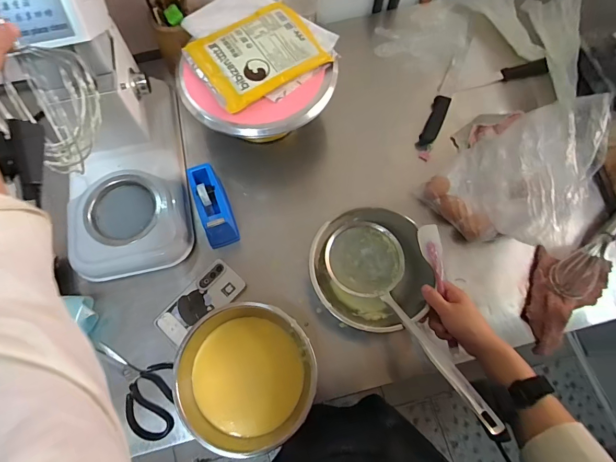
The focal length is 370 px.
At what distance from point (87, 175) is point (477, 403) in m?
0.720

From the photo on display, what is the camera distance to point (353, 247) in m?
0.687

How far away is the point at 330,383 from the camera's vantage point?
0.628 m

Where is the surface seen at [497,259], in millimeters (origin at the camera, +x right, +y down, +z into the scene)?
(353, 54, 708)

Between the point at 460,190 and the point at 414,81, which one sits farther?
the point at 414,81

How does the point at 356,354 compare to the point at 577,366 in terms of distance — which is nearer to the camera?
the point at 356,354

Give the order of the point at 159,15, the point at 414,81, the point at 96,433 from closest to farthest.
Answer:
the point at 96,433, the point at 159,15, the point at 414,81

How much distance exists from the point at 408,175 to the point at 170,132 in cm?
50.8

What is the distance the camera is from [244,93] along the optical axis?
62.8cm

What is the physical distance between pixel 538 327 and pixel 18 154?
2.530 feet

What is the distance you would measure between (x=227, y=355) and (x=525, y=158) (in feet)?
1.851

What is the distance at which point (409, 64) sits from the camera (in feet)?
2.741

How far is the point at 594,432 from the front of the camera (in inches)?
53.76

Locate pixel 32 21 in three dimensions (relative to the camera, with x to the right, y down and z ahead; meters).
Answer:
(-0.368, -0.279, 0.465)

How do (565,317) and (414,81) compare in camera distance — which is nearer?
(565,317)

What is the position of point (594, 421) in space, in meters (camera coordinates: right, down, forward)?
(1.004, 0.670, 1.348)

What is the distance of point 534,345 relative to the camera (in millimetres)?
649

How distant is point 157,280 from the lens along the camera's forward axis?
2.174 ft

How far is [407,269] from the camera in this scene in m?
0.669

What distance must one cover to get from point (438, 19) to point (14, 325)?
96.1 centimetres

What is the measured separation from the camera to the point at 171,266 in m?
0.676

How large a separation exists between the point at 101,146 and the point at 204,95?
8.82 inches

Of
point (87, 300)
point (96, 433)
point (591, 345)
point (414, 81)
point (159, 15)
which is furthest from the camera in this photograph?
point (591, 345)
